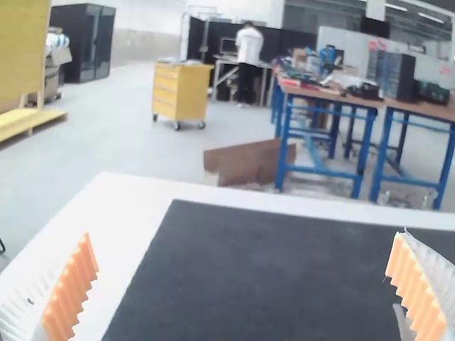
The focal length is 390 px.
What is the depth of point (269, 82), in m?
6.366
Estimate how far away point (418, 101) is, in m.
2.803
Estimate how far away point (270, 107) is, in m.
6.328
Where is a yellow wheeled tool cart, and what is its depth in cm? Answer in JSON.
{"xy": [180, 96], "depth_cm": 424.9}
